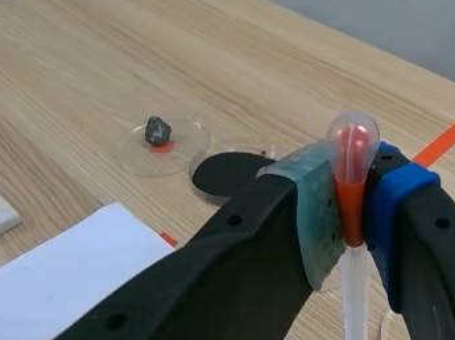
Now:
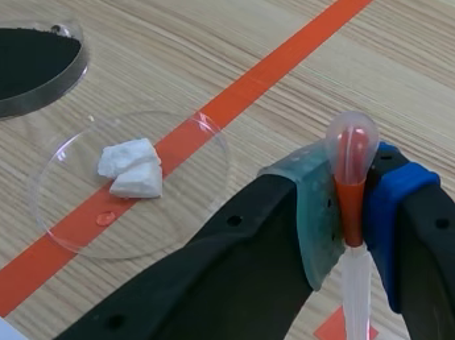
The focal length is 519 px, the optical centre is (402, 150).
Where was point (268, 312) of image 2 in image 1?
on the gripper
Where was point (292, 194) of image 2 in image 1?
on the gripper
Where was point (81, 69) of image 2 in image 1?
hidden
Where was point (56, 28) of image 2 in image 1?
[263, 152]
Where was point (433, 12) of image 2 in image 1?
out of view
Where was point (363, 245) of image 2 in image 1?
on the gripper
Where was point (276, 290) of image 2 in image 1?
on the gripper
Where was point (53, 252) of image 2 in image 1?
hidden
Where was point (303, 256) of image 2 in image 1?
on the gripper
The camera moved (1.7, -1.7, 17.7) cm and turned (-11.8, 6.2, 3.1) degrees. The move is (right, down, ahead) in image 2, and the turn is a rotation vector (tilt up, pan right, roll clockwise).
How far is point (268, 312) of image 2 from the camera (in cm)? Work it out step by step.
In image 1: it moves with the camera, so can't triangulate
Depth ≈ 9.3 cm
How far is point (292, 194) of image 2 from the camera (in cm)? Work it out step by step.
In image 1: it moves with the camera, so can't triangulate
Depth ≈ 9.9 cm
